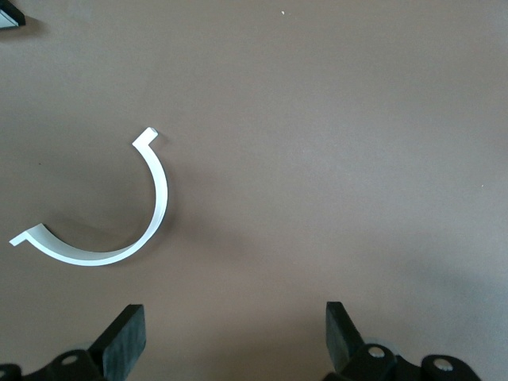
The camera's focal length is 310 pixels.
1. need to line up on the white curved strip, how much each way
[A] 22.7 centimetres to the right, 0.4 centimetres up [B] 22.7 centimetres to the left, 0.4 centimetres up
[B] 22.7 centimetres to the left, 0.4 centimetres up
2. How far does the hand need to go straight ahead to be even with the white curved strip?
[A] 8.2 centimetres [B] 11.7 centimetres [C] 23.8 centimetres [D] 16.7 centimetres
[D] 16.7 centimetres
